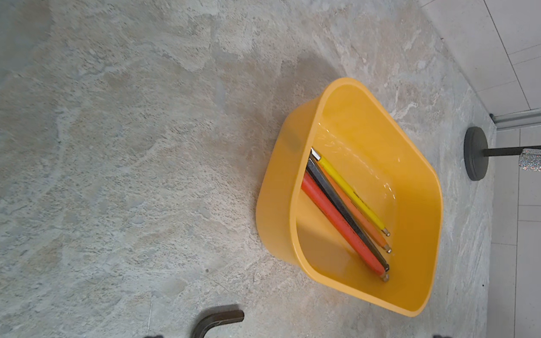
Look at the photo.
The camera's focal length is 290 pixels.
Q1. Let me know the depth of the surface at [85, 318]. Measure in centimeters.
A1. 17.4 cm

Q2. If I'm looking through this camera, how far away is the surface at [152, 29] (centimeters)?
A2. 21.0 cm

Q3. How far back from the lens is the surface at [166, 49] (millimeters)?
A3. 214 mm

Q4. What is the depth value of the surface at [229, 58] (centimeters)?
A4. 24.4 cm

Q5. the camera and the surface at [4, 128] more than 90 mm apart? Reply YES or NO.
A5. YES

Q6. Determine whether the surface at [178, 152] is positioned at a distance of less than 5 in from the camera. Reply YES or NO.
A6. NO

